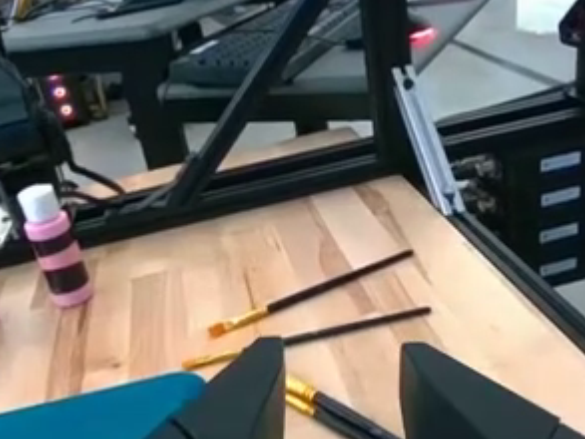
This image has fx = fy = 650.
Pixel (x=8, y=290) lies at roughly 573 millimetres from the camera.
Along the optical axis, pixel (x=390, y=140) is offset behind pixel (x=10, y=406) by 224 millimetres.
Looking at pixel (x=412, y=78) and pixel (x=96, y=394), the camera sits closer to pixel (x=96, y=394).
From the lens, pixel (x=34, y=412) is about 309 millimetres away.
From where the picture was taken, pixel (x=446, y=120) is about 716 millimetres away.
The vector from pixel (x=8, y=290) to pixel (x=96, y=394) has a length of 307 millimetres.
